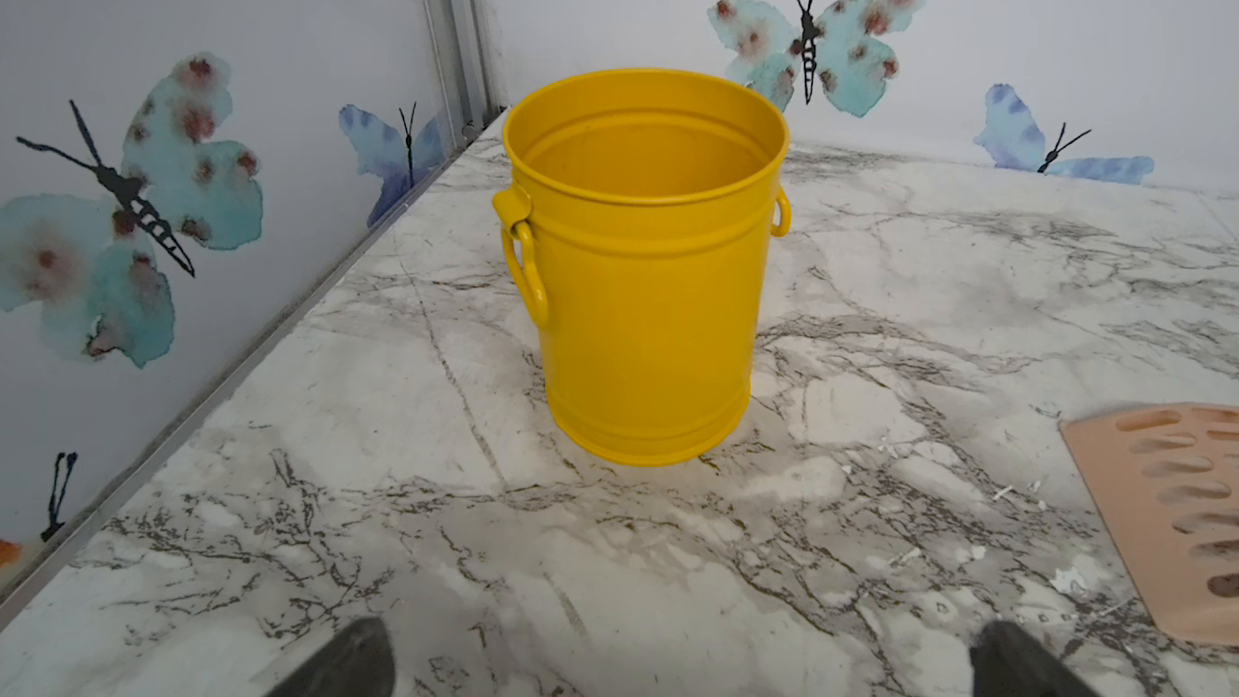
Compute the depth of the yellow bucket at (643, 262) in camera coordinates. I'd say 0.181 metres.
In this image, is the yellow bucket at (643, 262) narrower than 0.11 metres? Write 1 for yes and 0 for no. 1
